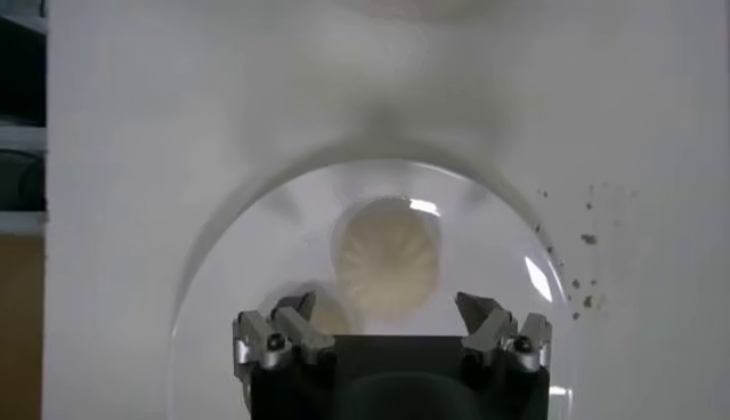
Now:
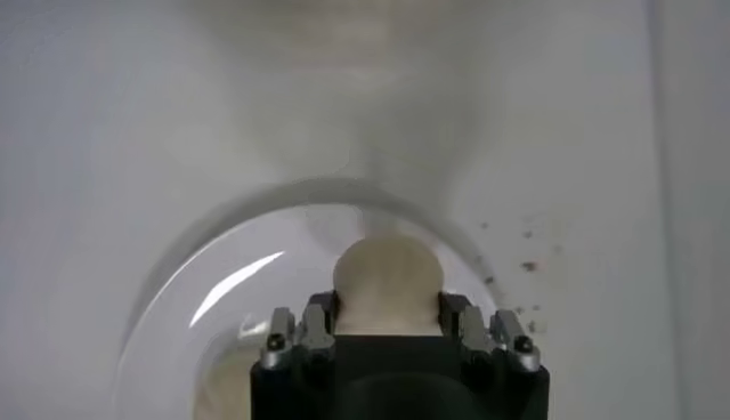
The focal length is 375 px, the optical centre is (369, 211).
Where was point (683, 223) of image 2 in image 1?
out of view
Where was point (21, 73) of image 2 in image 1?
out of view
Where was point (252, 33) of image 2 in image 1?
out of view
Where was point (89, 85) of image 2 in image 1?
out of view
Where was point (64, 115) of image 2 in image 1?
[107, 17]
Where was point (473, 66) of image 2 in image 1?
out of view
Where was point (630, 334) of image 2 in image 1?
out of view
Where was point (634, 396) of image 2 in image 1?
out of view
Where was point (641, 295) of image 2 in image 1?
out of view
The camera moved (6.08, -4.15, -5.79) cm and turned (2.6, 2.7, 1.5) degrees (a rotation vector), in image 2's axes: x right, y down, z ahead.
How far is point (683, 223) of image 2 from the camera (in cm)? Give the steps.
Match in image 1: out of view, so can't triangulate
Depth ≈ 36.8 cm
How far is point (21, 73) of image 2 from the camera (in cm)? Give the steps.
Match in image 1: out of view, so can't triangulate
Depth ≈ 32.9 cm
